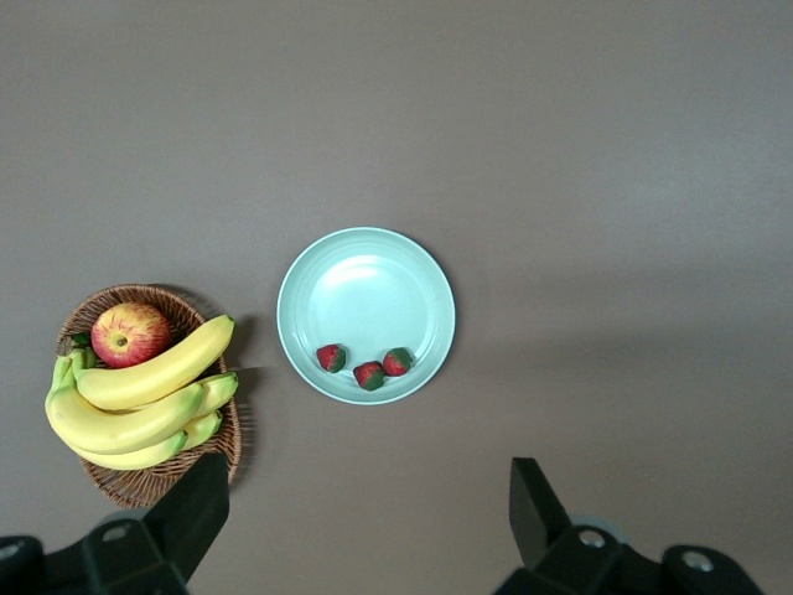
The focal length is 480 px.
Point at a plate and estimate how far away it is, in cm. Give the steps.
Position in the image: (364, 290)
Edge pixels: (276, 316), (454, 316)
Size in the image = 454 - 276 = 178 px
Physical size ~ 19.7 cm
Distance from the camera = focal length * physical size / size in the image = 480 * 19.7 / 178 = 53.1 cm
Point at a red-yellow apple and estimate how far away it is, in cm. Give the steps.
Position in the image: (130, 334)
Edge pixels: (115, 305), (143, 360)
Size in the image = sqrt((143 - 115)**2 + (360 - 305)**2) = 62 px
Physical size ~ 6.6 cm
Distance from the camera = focal length * physical size / size in the image = 480 * 6.6 / 62 = 51.1 cm
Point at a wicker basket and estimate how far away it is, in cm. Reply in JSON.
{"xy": [130, 489], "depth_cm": 57.5}
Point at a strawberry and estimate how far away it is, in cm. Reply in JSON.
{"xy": [331, 356], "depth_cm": 53.9}
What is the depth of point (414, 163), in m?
0.533
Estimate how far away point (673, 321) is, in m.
0.533
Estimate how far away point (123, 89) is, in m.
0.544
